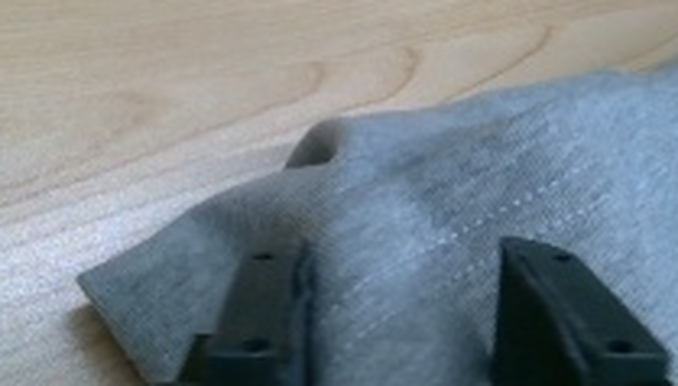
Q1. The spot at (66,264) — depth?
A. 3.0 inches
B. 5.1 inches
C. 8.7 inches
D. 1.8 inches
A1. B. 5.1 inches

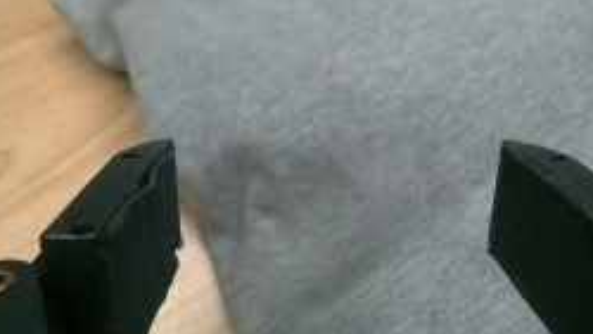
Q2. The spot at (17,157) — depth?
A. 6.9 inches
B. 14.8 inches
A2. A. 6.9 inches

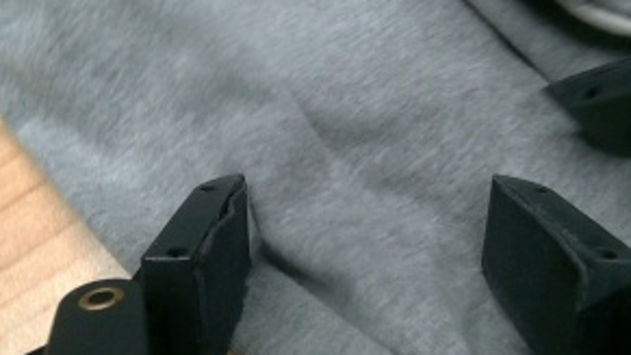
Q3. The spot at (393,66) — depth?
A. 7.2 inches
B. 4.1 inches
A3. B. 4.1 inches

